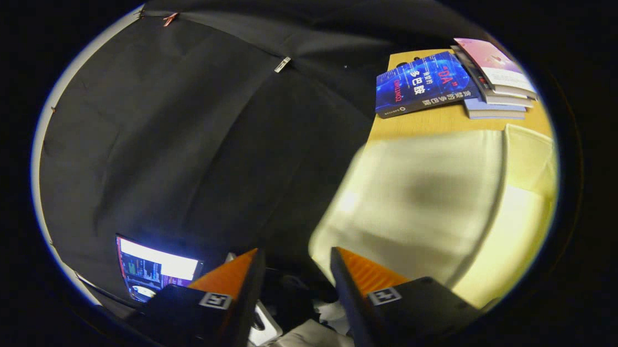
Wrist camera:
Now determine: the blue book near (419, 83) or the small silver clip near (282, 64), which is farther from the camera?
the small silver clip
